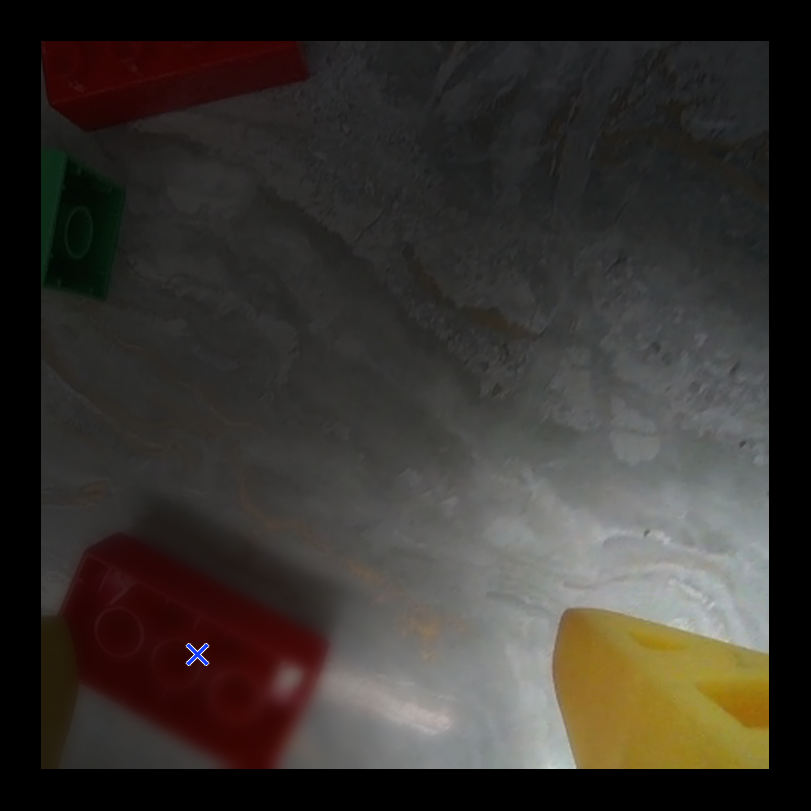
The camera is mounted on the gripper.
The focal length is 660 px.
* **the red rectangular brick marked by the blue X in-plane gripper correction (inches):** left 1.1, down 2.0
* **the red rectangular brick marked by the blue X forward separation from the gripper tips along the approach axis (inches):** 1.8
